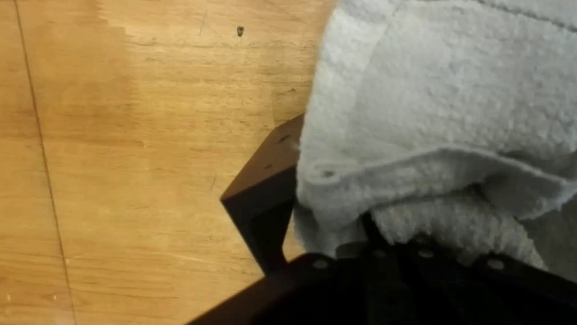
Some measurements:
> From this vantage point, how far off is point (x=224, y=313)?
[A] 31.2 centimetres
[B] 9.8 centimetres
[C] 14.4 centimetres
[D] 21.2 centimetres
[B]
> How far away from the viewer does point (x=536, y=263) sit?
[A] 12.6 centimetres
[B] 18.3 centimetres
[A]
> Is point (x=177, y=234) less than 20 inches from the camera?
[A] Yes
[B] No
[A]
